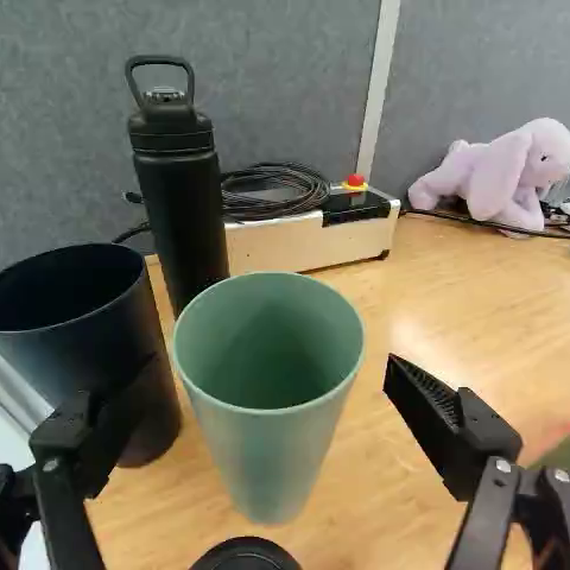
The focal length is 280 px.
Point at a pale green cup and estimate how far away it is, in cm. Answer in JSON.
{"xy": [270, 343], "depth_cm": 19.7}
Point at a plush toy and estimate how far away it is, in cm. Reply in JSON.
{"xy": [502, 177], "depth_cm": 51.3}
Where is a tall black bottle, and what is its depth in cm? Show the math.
Pixel: (172, 137)
Endpoints: (140, 188), (219, 174)
Span in pixels = √((219 - 140)² + (188 - 174)²) = 80 px
True span ≈ 6.9 cm
Distance = focal length · true span / span in pixels = 280 · 6.9 / 80 = 24.1 cm
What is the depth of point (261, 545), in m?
0.193
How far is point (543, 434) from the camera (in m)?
0.259
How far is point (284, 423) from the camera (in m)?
0.102
